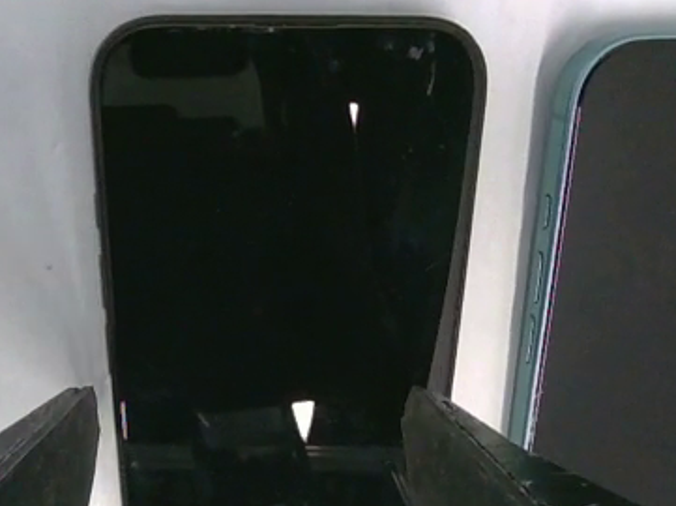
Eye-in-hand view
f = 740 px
### From the camera's point of view, which is nearer: the point at <249, 6> or the point at <489, 186>?
Of the point at <249, 6> and the point at <489, 186>, nearest the camera position is the point at <249, 6>.

### At what distance from the camera does the point at <255, 439> appear, in mm?
Looking through the camera, the point at <255, 439> is about 155 millimeters away.

### Could you estimate how far the point at <94, 212> is from the camera, in mm?
The camera sees the point at <94, 212> at a depth of 138 millimeters.

### Guess how far the point at <564, 0> is from the lens. Use mm.
As far as I can tell, the point at <564, 0> is 148 millimeters from the camera.

### If I'm looking through this camera, how far away is the point at <126, 390>, in mm?
Along the camera's viewing axis, the point at <126, 390> is 146 millimeters out.

